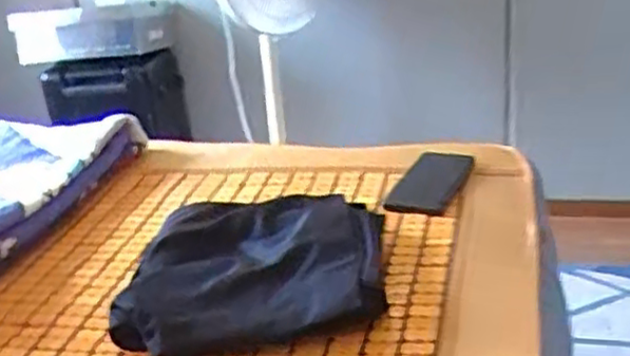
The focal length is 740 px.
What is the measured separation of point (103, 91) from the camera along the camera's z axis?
191.1 cm

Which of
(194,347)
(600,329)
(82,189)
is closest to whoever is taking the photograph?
(194,347)

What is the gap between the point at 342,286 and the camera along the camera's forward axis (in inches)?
26.84

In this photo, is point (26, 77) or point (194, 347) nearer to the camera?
point (194, 347)

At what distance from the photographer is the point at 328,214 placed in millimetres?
885

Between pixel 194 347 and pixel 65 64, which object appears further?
pixel 65 64

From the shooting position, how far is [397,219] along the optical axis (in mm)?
887

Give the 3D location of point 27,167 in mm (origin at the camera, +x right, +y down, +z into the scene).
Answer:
(-415, -15, 1056)

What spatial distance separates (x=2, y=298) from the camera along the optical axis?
32.25 inches

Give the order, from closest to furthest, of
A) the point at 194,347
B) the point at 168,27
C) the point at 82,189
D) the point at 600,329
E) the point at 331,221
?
the point at 194,347 → the point at 331,221 → the point at 82,189 → the point at 600,329 → the point at 168,27

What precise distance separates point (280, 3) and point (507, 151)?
86.0 centimetres

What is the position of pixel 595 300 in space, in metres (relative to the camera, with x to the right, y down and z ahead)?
(0.643, 0.281, 1.691)

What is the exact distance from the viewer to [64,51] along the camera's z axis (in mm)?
2032

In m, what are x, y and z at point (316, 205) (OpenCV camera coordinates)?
(0.001, 0.034, 0.915)

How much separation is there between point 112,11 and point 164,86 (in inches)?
10.05

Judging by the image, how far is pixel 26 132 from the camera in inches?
45.81

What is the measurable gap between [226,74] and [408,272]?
4.141 ft

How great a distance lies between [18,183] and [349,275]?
1.792ft

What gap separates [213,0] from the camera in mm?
1773

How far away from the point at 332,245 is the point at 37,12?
1.631m

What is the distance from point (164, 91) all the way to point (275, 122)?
0.341 metres

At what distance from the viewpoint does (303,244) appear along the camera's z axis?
776mm
